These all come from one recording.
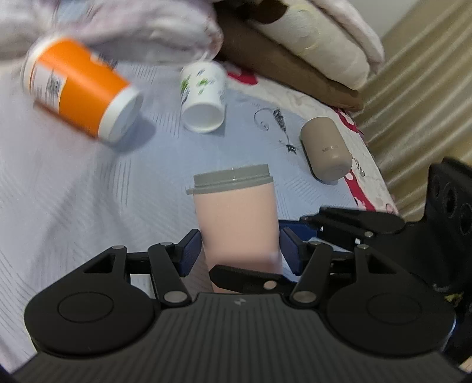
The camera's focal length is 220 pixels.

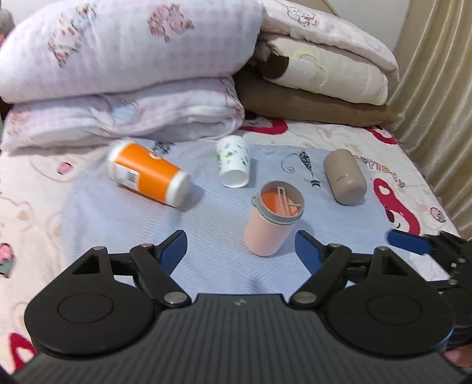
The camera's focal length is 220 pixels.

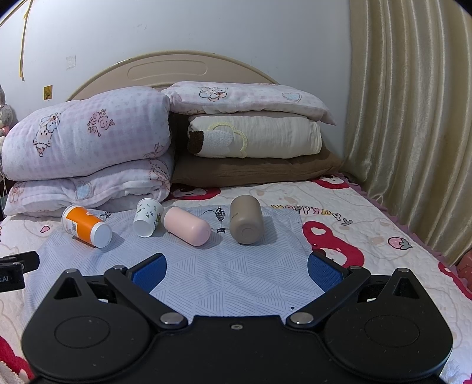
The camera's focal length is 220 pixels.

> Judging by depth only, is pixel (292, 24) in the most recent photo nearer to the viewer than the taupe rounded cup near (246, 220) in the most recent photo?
no
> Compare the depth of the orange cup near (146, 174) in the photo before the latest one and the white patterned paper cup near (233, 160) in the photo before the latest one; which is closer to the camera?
the orange cup
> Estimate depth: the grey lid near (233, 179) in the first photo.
139 mm
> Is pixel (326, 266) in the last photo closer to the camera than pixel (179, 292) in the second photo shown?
no
